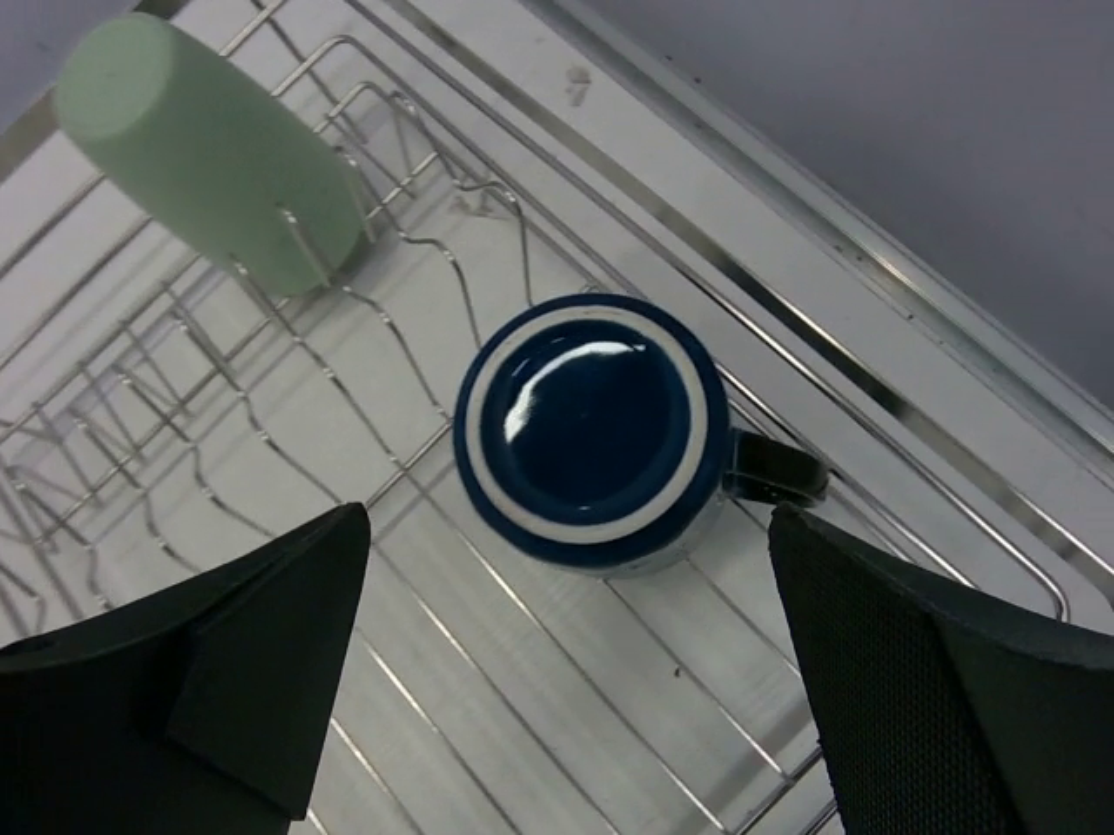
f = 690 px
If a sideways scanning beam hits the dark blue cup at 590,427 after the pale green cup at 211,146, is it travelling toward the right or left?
right
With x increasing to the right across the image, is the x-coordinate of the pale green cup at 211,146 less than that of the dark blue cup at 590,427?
yes
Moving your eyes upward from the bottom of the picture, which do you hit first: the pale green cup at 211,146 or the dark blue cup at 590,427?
the dark blue cup
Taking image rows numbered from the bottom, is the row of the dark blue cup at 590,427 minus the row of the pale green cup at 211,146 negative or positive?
negative
